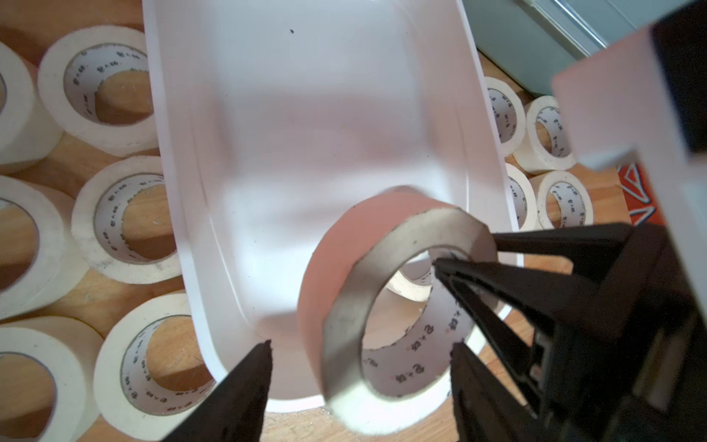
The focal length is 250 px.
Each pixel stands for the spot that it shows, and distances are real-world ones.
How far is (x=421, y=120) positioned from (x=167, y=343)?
1.304ft

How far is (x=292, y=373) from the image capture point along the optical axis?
0.817ft

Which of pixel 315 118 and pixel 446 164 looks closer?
pixel 315 118

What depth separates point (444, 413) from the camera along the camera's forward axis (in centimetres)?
31.9

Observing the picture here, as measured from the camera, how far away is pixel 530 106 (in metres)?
0.386

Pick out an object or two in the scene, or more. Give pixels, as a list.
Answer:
- cream masking-tape roll [343, 325]

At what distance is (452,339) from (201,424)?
0.132 m

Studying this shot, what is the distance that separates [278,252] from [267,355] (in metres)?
0.204

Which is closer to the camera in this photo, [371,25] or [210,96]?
[210,96]

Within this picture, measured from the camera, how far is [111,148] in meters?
0.237

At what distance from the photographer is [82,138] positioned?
229 millimetres

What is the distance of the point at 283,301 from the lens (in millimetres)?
283

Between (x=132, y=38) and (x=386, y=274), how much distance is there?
1.106ft

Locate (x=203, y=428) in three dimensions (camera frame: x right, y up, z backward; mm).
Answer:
(-37, -49, -60)

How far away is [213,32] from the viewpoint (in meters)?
0.299

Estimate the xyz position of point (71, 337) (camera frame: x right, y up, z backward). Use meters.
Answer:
(-0.249, -0.101, -0.215)

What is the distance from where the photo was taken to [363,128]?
337 mm

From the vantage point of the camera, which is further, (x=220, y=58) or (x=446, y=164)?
(x=446, y=164)
